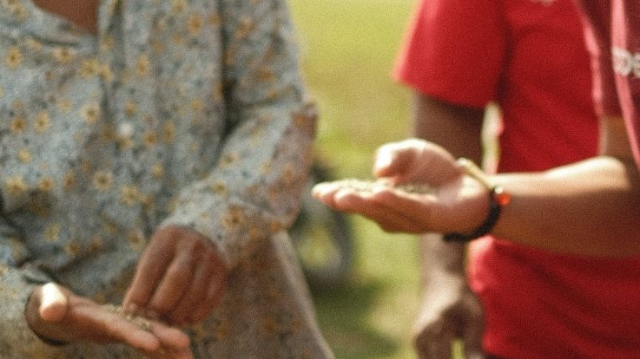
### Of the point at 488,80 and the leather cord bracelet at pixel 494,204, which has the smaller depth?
The leather cord bracelet at pixel 494,204

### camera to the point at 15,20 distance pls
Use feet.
6.0 feet

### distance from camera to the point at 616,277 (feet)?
6.9 feet

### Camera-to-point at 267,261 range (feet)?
6.4 feet

